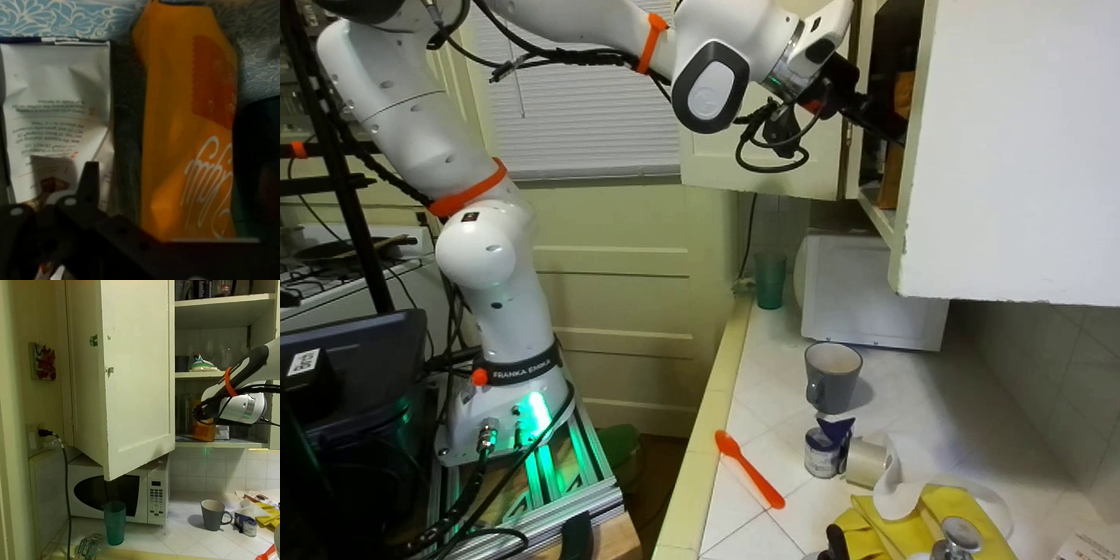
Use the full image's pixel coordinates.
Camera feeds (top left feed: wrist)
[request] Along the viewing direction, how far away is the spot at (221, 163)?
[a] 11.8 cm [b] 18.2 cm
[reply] [b] 18.2 cm
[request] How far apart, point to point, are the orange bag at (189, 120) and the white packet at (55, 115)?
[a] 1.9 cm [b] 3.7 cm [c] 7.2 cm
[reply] [c] 7.2 cm
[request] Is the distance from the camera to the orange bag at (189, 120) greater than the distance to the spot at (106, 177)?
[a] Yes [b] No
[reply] [b] No
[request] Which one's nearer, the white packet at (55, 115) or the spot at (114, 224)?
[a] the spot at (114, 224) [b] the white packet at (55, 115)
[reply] [a] the spot at (114, 224)
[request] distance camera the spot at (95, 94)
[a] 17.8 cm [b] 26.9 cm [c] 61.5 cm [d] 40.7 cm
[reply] [a] 17.8 cm
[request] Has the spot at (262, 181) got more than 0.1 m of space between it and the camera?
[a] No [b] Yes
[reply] [b] Yes
